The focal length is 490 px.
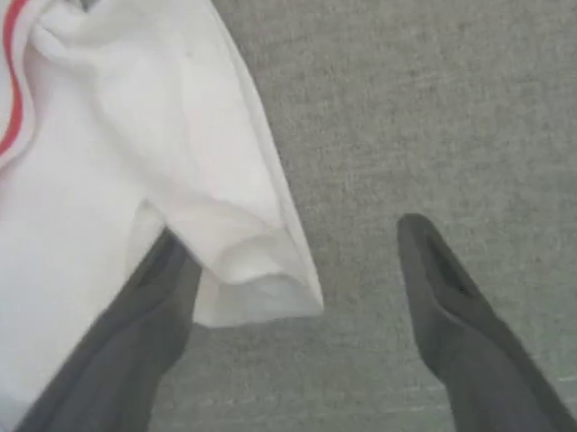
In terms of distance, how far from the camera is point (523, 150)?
0.111 m

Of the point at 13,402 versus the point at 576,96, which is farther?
the point at 13,402

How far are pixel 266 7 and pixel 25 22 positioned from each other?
64 millimetres

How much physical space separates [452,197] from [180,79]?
0.233ft

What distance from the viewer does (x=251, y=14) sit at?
0.121 meters

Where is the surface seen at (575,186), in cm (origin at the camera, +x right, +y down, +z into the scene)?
(6.4, -0.7, 10.9)

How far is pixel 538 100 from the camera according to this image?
0.110 metres

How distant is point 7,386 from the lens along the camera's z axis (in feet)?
0.421

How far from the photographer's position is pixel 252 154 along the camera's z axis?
117 mm

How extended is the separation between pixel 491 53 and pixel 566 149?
0.090ft

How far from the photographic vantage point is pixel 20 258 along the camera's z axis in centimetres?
13.0

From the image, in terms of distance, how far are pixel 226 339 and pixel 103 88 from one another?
2.86 inches

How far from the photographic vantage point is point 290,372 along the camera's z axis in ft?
0.430

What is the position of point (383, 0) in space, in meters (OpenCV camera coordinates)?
(0.023, -0.052, 0.115)

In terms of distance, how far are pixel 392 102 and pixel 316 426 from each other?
0.084m

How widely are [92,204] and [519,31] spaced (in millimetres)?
111

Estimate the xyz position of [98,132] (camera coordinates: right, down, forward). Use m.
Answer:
(-0.049, -0.021, 0.125)

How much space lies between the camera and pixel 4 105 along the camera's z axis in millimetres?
129

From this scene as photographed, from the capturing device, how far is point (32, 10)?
0.408ft
